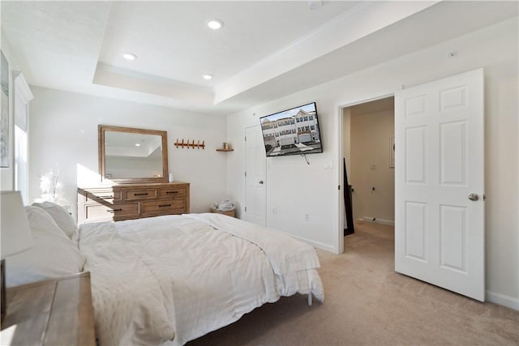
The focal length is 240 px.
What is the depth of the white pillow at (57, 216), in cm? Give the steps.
Edge pixels: (33, 203), (73, 237)
Real size: about 42.2 cm
Size in pixels = sqrt((73 - 33)^2 + (237 - 203)^2) = 52 px
Depth = focal length * real size / size in pixels = 240 * 42.2 / 52 = 194.8 cm
